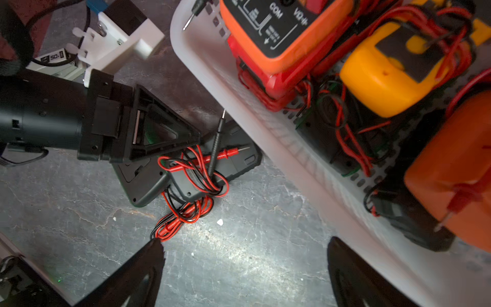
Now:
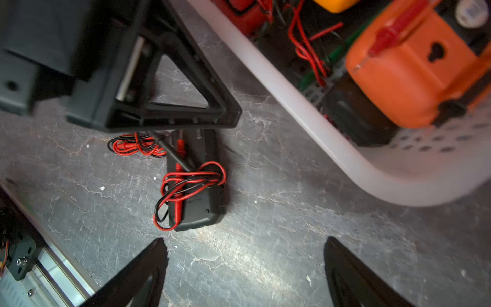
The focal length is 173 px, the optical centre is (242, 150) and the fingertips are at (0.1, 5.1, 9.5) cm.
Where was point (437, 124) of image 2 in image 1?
out of view
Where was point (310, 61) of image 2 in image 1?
[357, 158]
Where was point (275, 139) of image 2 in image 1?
[316, 215]
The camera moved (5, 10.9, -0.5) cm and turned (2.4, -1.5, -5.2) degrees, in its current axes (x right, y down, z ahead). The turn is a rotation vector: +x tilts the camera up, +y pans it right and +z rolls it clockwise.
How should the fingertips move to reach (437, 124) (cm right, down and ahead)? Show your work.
In image 1: out of view, so can't triangulate
Depth ≈ 12.0 cm
Right of the camera ≈ 13.7 cm
Down from the camera ≈ -1.7 cm
From the fingertips = (right, down, depth) − fingertips = (13.7, -1.7, 12.0) − (0.1, 5.1, 9.5) = (13.6, -6.8, 2.5) cm
Between the fingers? no
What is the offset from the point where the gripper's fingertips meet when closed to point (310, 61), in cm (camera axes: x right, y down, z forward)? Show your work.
In image 1: (357, 158)
Lens distortion: small
Corrected for the turn = (357, 158) rotated by (-2.4, 1.5, 5.2) degrees = (363, 176)
Disparity in y = 176 − 61 = 115 px
Pixels from centre = 176 − 150 = 26 px
Depth = (focal length × move down − pixels from centre × move ahead) ÷ disparity = (173 × 10.9 − 26 × (-0.5)) ÷ 115 = (1885.7 − (-13)) ÷ 115 = 1898.7 ÷ 115 = 16.5 cm
Right of the camera ≈ 6.5 cm
Down from the camera ≈ -7.9 cm
From the fingertips = (right, down, depth) − fingertips = (6.5, -7.9, 16.5) − (0.1, 5.1, 9.5) = (6.4, -13.0, 7.0) cm
Between the fingers? no
